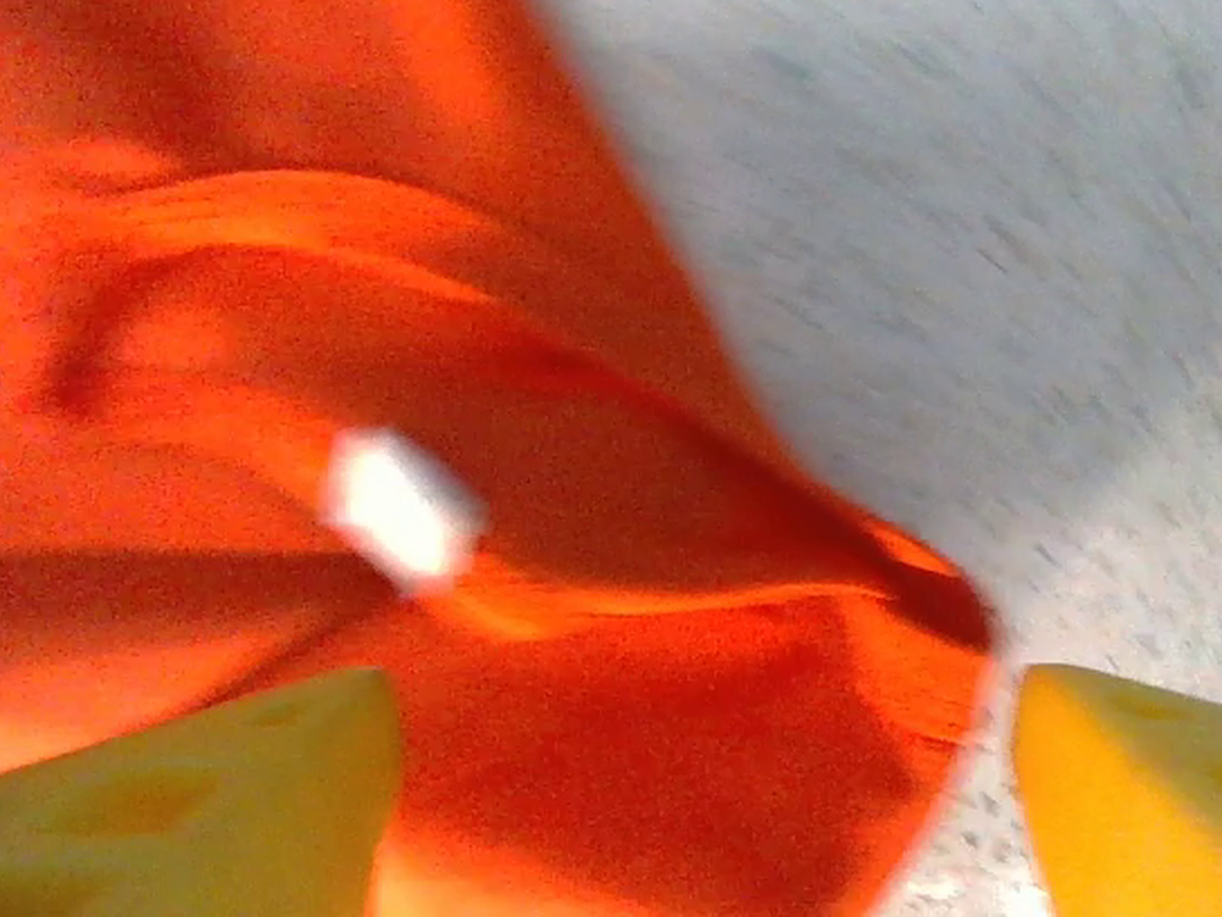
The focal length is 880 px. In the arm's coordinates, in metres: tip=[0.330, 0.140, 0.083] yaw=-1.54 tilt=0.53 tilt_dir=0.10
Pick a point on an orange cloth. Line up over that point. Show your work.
Orange cloth: at (643, 738)
Going straight down, the gripper lands at: (715, 618)
Error right in the image ≈ -0.012 m
Error up in the image ≈ -0.019 m
Image right, in the arm's axes = (cos(yaw), sin(yaw)) = (cos(-1.54), sin(-1.54)) = (0.031, -1.000)
Image up, in the arm's axes = (-sin(yaw), cos(yaw)) = (1.000, 0.031)
Move = error right × image right + error up × image up = -0.012 × (0.031, -1.000) + (-0.019) × (1.000, 0.031) = (-0.019, 0.011) m
Goal = tip + move = (0.330, 0.140) + (-0.019, 0.011) = (0.311, 0.151) m
Distance to move = √((-0.019)² + 0.011²) = 0.022 m
Lined up before moving (within 0.02 m)? 0.022 ≥ 0.02, so no
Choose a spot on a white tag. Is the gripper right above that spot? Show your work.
White tag: at (400, 506)
Going straight down, the gripper lands at: (715, 618)
Error right in the image ≈ -0.046 m
Error up in the image ≈ 0.019 m
Image right, in the arm's axes = (cos(yaw), sin(yaw)) = (cos(-1.54), sin(-1.54)) = (0.031, -1.000)
Image up, in the arm's axes = (-sin(yaw), cos(yaw)) = (1.000, 0.031)
Move = error right × image right + error up × image up = -0.046 × (0.031, -1.000) + 0.019 × (1.000, 0.031) = (0.018, 0.047) m
Goal = tip + move = (0.330, 0.140) + (0.018, 0.047) = (0.348, 0.187) m
Distance to move = √(0.018² + 0.047²) = 0.050 m
Lined up (within 0.02 m)? 0.050 ≥ 0.02, so no
